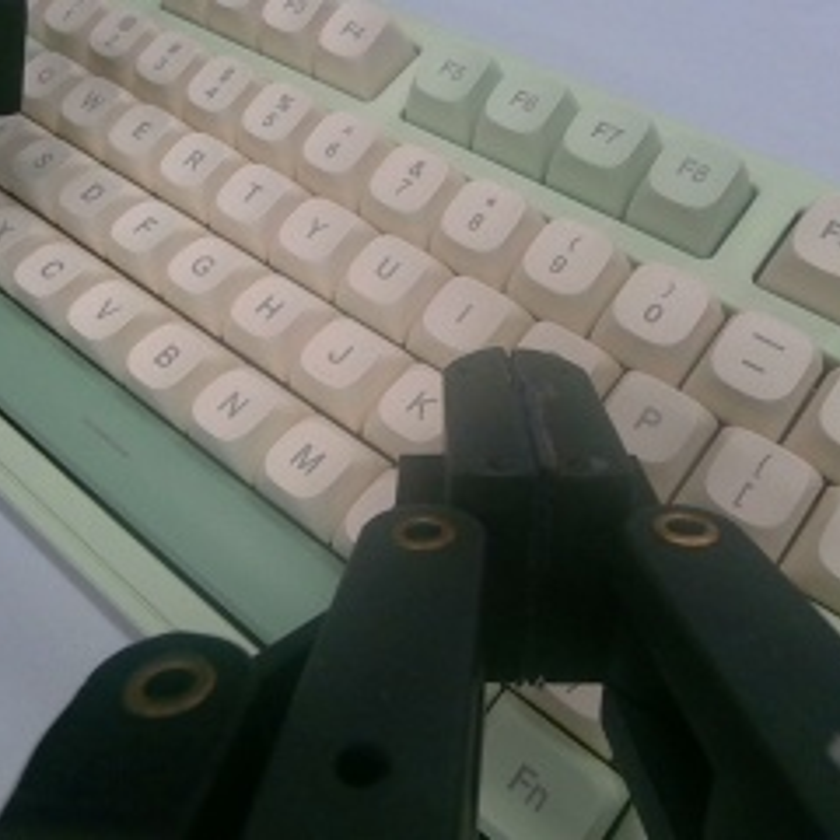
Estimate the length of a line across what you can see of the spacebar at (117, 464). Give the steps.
Real size ~ 1.7 cm
Endpoints: (94, 493), (156, 417)
Size in pixels = sqrt((156 - 94)**2 + (493 - 417)**2) = 98 px
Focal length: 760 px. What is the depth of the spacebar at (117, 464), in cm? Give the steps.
Depth = focal length * real size / size in pixels = 760 * 1.7 / 98 = 13.2 cm
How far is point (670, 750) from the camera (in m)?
0.065
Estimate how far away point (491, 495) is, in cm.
7.2
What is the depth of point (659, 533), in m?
0.069
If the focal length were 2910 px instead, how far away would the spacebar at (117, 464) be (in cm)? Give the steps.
Depth = focal length * real size / size in pixels = 2910 * 1.7 / 98 = 50.5 cm
